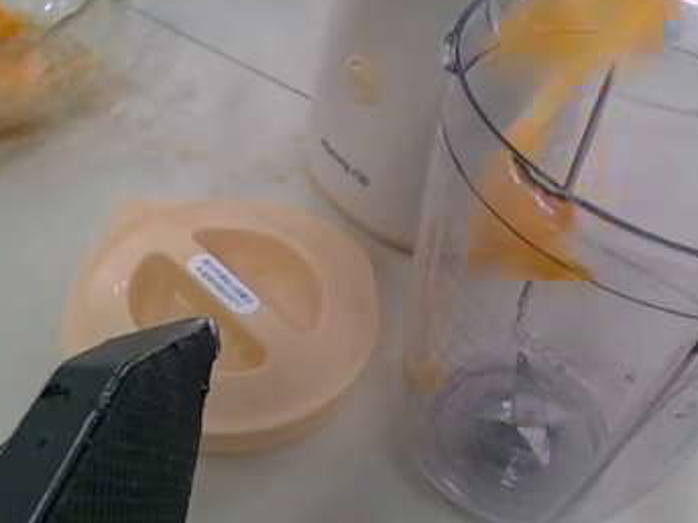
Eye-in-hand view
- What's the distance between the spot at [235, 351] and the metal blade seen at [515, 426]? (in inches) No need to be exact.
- Roughly 5 inches.
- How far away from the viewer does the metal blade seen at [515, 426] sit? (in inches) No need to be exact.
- 10 inches, roughly.
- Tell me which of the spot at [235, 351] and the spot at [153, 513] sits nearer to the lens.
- The spot at [153, 513], I think.
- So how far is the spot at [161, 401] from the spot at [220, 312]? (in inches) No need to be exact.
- That's roughly 9 inches.
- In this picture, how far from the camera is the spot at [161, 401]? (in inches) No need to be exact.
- Somewhere near 3 inches.
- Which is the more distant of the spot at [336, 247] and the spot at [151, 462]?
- The more distant is the spot at [336, 247].
